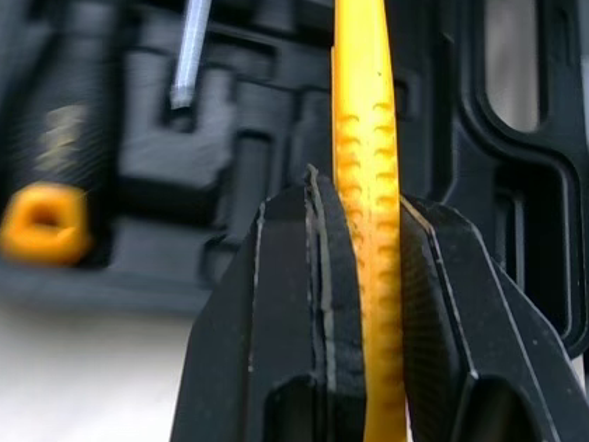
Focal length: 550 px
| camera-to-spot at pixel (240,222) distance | 6 inches |
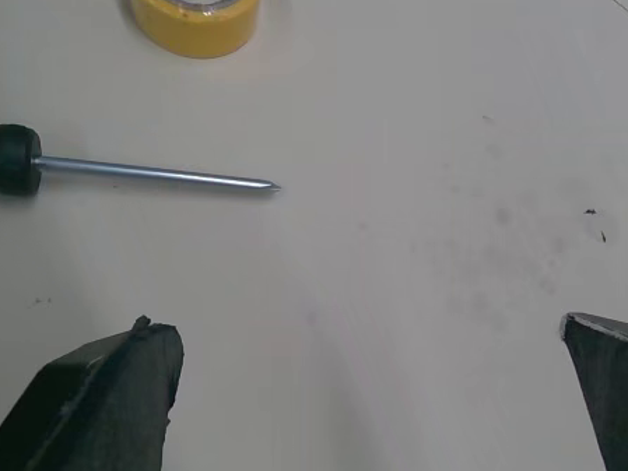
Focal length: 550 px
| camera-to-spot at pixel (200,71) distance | 7 inches |
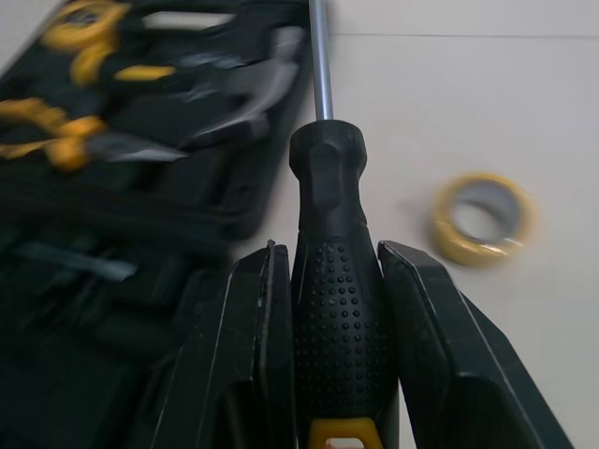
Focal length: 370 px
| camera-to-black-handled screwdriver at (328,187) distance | 4 inches |
